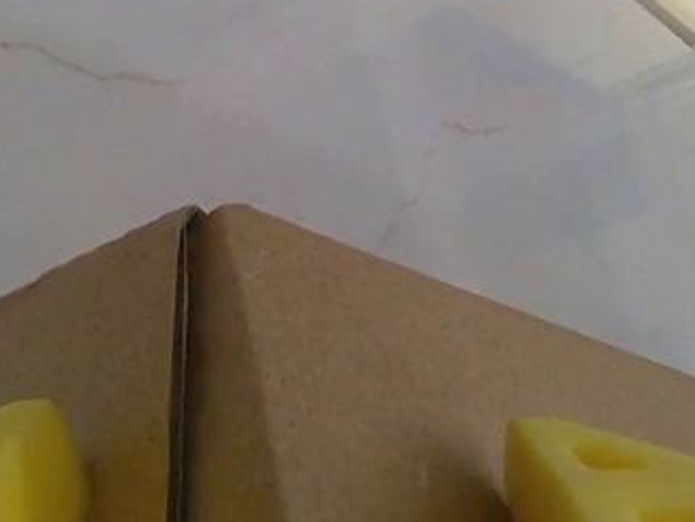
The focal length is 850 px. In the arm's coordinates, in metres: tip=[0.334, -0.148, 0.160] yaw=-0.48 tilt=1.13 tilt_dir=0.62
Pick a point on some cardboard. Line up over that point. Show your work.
Cardboard: at (332, 425)
Going straight down, the gripper lands at: (281, 458)
Offset right in the picture ≈ -0.003 m
Offset up in the picture ≈ 0.002 m
Picture right, in the arm's axes = (cos(yaw), sin(yaw)) = (cos(-0.48), sin(-0.48)) = (0.887, -0.462)
Picture up, in the arm's axes = (-sin(yaw), cos(yaw)) = (0.462, 0.887)
Move = offset right · picture right + offset up · picture up = -0.003 · (0.887, -0.462) + 0.002 · (0.462, 0.887) = (-0.002, 0.003) m
New position = tip + move = (0.334, -0.148) + (-0.002, 0.003) = (0.332, -0.145) m
Distance to move = √((-0.002)² + 0.003²) = 0.004 m
Lined up before the move (within 0.02 m)? 0.004 < 0.02, so yes
